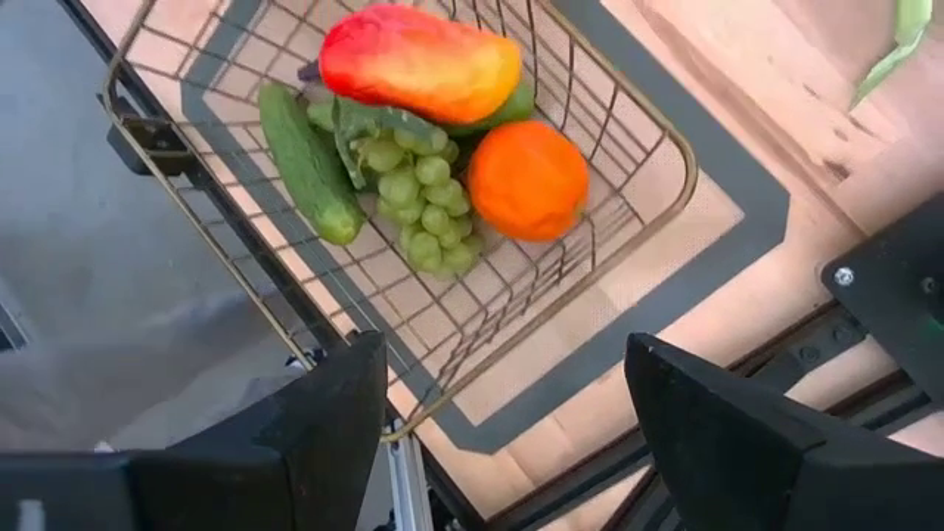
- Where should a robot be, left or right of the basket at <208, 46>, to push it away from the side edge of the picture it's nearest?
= left
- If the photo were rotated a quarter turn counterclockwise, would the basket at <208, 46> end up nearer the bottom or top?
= bottom
